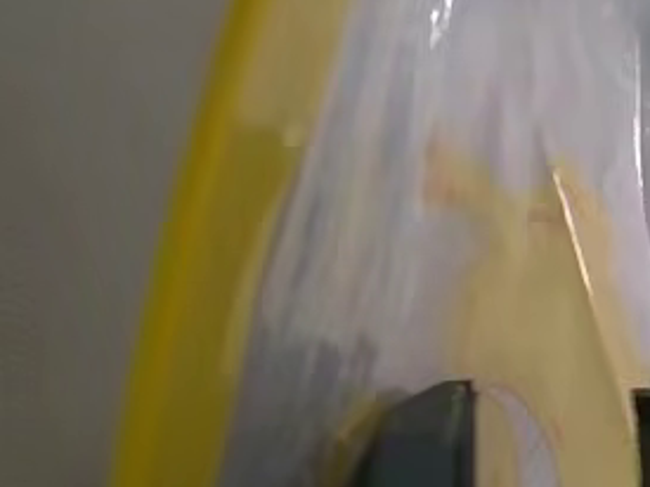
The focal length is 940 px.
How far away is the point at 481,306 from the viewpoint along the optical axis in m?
0.117

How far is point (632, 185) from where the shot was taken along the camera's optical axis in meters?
0.164

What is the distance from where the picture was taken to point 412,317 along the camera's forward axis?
10.4cm

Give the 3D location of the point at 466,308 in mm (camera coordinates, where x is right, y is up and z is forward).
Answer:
(18, -8, 114)

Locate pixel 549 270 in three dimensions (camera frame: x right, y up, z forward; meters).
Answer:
(0.032, -0.004, 0.132)

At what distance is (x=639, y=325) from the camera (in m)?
0.154

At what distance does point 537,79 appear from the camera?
141 millimetres

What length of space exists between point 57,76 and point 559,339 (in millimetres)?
74

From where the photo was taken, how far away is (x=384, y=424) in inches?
3.08

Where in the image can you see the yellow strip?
(180, 481)

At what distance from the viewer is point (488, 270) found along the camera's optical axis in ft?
0.393

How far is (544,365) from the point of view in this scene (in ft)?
0.413
